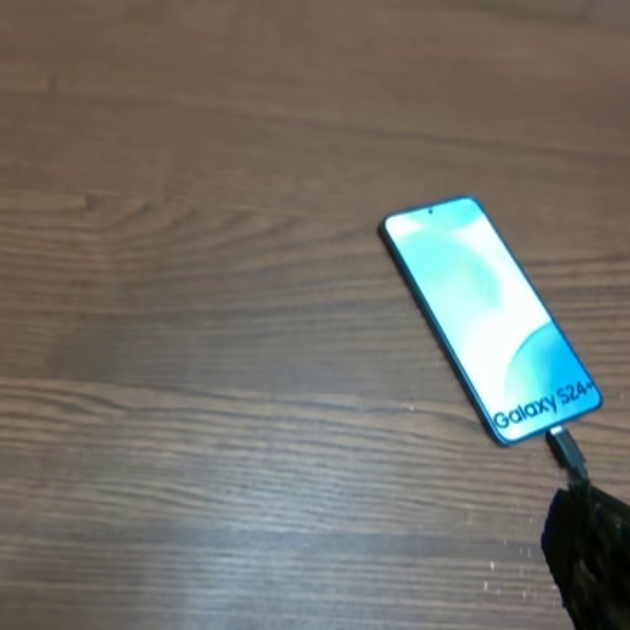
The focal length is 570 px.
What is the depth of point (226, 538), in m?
0.277
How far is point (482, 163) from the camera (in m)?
0.414
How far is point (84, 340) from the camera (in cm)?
31.3
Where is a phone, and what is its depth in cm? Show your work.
Position in the image: (529, 385)
Edge pixels: (428, 207), (552, 425)
Apparent size = √((552 − 428)² + (425 − 207)²) = 251 px
Real size ≈ 15.3 cm
Distance = focal length × real size / apparent size = 570 × 15.3 / 251 = 34.7 cm
